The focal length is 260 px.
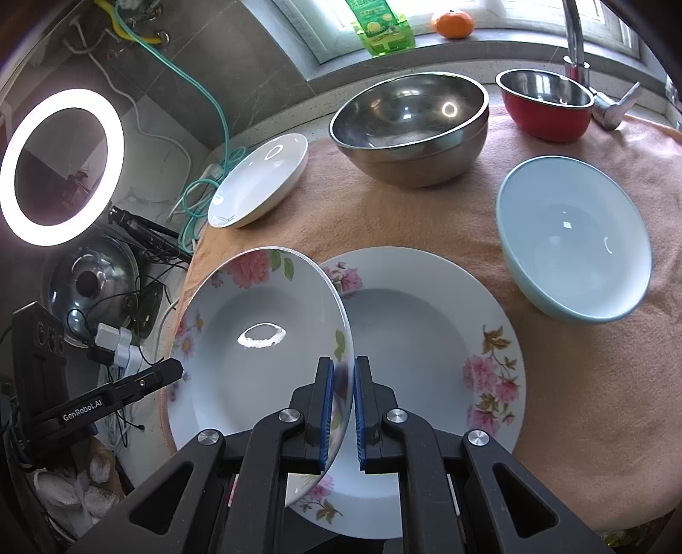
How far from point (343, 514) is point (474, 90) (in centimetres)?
34.2

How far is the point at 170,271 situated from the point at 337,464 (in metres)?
0.532

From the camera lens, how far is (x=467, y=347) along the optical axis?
0.142 m

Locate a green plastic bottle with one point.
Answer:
[379,25]

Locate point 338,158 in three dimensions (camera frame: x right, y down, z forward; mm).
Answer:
(-5, -173, 298)

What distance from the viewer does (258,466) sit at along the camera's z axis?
0.055m

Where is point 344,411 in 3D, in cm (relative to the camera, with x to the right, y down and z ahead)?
(0.1, 5.3, 11.4)

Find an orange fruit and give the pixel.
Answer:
(452,17)

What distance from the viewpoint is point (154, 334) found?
0.436m

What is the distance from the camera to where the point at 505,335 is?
0.128 metres

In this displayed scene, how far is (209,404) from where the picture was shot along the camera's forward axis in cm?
18.2

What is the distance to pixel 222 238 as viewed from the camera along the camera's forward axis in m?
0.348

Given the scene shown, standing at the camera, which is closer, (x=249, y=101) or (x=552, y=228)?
(x=552, y=228)

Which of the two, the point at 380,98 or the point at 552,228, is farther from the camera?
the point at 380,98

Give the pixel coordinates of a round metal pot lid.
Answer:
(91,290)

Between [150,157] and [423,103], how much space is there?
59.7 centimetres

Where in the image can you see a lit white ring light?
[61, 166]

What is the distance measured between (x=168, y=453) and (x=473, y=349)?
0.448m

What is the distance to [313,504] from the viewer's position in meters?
0.139

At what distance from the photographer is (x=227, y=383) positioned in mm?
186

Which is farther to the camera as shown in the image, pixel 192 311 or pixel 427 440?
pixel 192 311
